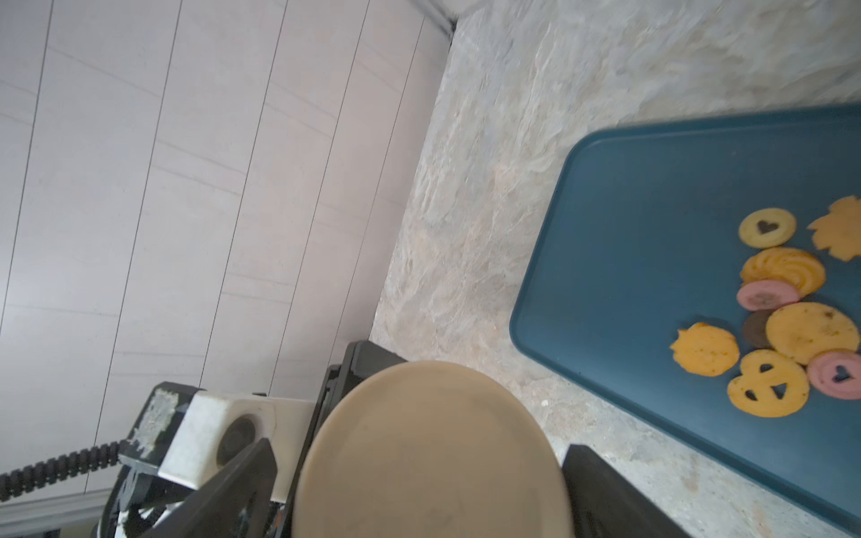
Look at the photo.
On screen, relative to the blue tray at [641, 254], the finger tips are lower.
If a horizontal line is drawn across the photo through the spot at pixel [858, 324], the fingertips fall below it.
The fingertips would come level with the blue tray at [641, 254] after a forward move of 23.6 centimeters.
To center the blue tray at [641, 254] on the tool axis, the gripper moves 23.4 centimeters to the right and 2.7 centimeters down.
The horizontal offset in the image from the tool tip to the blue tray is 23.4 centimeters to the right.
